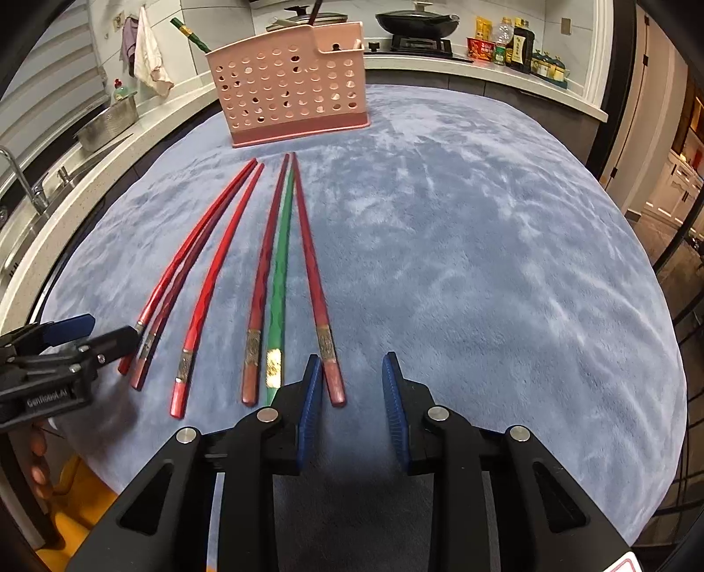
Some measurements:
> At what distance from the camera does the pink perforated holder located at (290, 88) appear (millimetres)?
approximately 240 mm
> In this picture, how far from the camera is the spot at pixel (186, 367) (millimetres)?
approximately 129 mm
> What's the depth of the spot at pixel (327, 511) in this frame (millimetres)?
approximately 88 mm
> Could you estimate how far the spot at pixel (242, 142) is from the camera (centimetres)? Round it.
approximately 30 cm
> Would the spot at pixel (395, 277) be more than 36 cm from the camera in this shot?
nope
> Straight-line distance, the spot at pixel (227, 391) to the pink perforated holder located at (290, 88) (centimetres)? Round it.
approximately 31 cm
